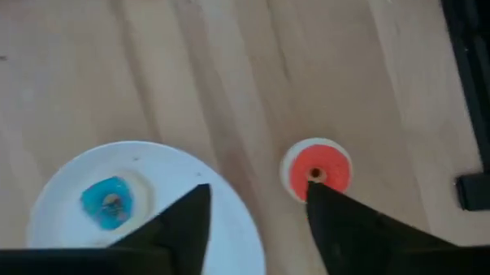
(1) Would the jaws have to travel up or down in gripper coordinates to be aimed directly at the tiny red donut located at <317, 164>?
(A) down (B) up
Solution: A
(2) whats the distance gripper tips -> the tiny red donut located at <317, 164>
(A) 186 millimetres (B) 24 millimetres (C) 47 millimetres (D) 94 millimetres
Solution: D
